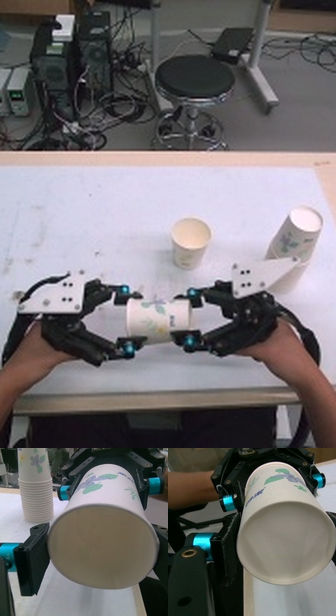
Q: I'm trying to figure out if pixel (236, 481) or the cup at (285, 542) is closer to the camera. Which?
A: cup at (285, 542)
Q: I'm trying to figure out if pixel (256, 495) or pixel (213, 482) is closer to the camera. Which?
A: pixel (256, 495)
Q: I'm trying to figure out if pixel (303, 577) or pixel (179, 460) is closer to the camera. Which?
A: pixel (303, 577)
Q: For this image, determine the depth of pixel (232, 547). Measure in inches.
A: 3.3
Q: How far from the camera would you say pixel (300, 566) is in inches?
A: 3.3
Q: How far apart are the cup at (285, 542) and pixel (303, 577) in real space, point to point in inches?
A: 1.0
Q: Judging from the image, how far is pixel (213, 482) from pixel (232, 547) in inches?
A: 4.2
